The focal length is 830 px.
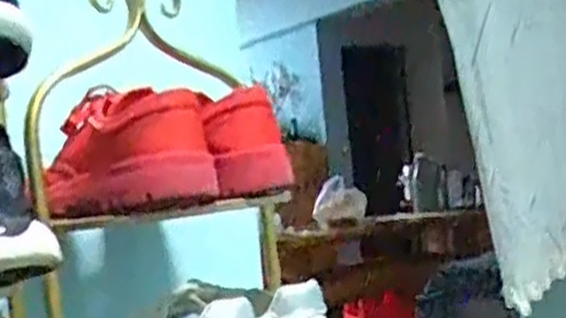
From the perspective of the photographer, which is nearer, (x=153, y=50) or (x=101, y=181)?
(x=101, y=181)

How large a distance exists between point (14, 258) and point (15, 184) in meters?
0.055

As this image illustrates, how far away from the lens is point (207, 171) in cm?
65.4

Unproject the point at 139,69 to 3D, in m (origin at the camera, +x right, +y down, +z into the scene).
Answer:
(-0.147, -0.091, 0.859)

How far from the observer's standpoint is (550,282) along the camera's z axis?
1885 mm

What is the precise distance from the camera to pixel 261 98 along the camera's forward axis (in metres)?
0.721

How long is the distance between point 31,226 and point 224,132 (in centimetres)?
22.0

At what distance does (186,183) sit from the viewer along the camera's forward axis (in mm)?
653

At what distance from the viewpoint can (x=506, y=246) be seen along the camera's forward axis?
1924mm

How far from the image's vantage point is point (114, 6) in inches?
29.91

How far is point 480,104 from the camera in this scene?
1747mm

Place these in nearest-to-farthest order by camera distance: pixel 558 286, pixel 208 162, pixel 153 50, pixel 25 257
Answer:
1. pixel 25 257
2. pixel 208 162
3. pixel 153 50
4. pixel 558 286

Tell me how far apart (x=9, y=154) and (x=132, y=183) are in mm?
106

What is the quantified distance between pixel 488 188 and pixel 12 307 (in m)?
1.366

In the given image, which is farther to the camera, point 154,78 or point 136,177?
point 154,78

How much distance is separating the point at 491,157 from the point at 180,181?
4.082 ft

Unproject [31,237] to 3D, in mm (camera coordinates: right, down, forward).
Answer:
(-170, 53, 568)

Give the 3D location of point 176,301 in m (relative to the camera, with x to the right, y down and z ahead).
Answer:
(-0.096, 0.128, 0.747)

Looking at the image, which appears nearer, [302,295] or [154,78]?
[302,295]

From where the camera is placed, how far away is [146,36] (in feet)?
2.705

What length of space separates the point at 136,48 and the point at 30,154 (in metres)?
0.190

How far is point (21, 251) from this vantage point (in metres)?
0.562

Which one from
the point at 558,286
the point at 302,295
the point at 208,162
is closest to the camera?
the point at 208,162
